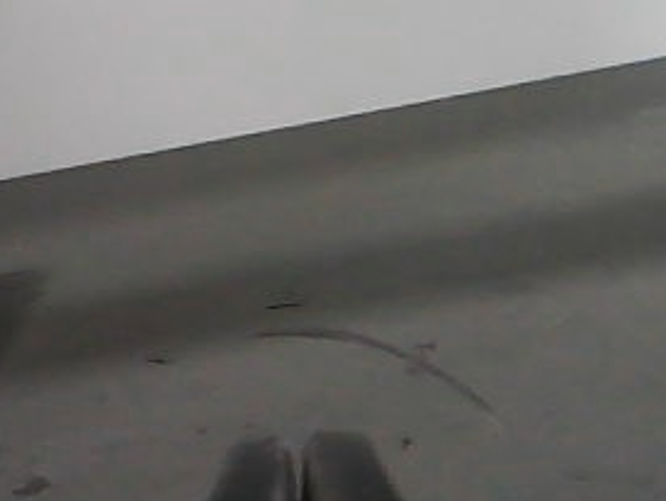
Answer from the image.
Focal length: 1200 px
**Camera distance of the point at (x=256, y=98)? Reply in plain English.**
It's roughly 39.2 inches from the lens.

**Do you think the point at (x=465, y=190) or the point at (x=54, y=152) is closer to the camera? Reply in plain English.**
The point at (x=465, y=190), by the look of it.

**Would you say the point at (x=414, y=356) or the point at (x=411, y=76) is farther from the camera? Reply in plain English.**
The point at (x=411, y=76) sits farther back.

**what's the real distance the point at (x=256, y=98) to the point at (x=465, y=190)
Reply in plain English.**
It comes to 10.6 inches.

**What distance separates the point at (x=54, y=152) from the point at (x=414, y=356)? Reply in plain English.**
Looks like 20.1 inches.

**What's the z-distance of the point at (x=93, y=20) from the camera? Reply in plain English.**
The camera is 37.5 inches from the point at (x=93, y=20).

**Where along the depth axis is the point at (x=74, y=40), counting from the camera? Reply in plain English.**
About 37.7 inches.

